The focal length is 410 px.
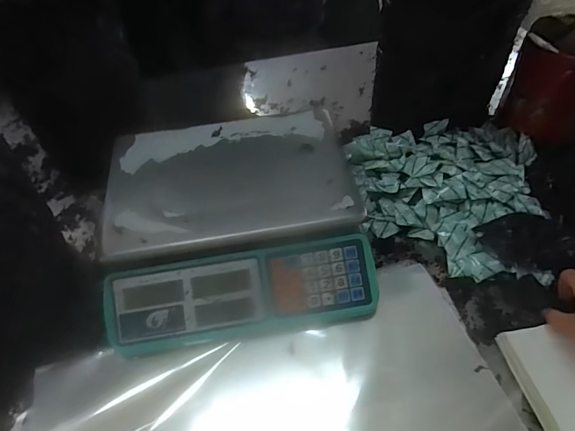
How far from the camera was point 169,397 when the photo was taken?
0.469 meters

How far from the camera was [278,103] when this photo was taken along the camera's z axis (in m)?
0.834

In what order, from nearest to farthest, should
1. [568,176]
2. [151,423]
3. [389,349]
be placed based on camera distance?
[151,423] → [389,349] → [568,176]

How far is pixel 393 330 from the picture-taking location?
50.8 cm

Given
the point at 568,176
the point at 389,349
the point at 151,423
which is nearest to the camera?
the point at 151,423

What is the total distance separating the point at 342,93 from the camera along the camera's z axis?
33.25 inches

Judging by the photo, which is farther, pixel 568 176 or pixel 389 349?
pixel 568 176

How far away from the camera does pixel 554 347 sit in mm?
452

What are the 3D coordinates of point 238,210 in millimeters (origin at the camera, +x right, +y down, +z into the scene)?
(-62, -6, 514)

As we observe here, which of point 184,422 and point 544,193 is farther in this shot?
point 544,193

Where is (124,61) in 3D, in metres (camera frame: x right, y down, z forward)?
(-0.265, -0.250, 0.661)

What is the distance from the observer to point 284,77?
0.891m

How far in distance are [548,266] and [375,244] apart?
231mm

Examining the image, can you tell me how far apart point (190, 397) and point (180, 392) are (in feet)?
0.044

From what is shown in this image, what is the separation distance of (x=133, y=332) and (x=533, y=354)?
0.460 m

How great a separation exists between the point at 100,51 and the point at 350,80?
49.2 cm

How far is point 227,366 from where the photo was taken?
48.8 centimetres

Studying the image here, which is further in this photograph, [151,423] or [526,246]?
[526,246]

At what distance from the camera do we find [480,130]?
0.666 m

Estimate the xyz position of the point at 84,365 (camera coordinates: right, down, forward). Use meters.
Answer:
(-0.242, 0.179, 0.484)

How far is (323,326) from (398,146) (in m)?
0.332

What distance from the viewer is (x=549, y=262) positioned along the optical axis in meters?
0.551
